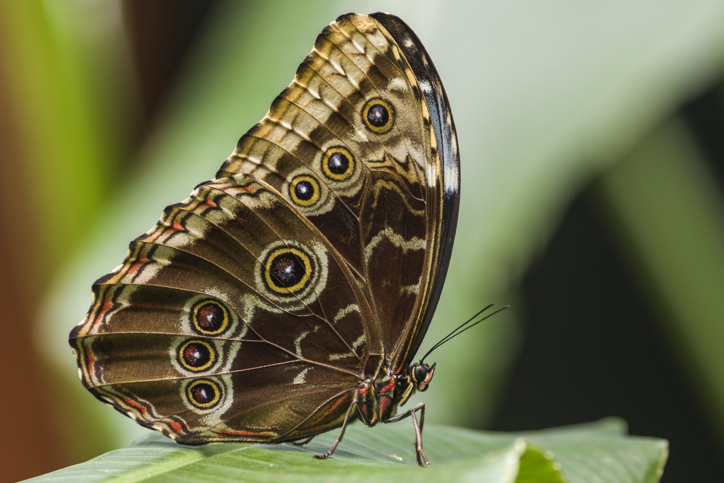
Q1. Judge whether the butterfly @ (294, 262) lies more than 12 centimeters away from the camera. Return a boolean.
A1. True

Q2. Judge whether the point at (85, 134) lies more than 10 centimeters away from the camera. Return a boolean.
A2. True

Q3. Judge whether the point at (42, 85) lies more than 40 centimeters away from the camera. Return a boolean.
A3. False

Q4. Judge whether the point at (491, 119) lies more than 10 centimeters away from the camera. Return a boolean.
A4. True

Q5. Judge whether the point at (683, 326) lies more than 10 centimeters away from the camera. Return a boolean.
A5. True

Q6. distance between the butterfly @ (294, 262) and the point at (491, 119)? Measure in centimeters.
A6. 7.1 centimeters.

